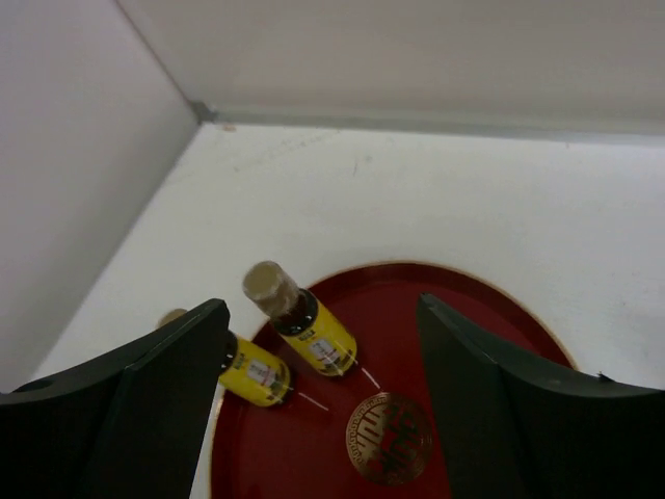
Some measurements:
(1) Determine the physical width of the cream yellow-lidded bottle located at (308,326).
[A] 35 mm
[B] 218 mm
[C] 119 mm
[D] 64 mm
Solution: [A]
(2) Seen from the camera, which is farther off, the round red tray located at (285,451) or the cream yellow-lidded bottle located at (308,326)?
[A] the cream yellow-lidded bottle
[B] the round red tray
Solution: [B]
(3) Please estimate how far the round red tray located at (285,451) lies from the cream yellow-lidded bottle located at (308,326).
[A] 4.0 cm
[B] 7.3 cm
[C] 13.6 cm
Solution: [C]
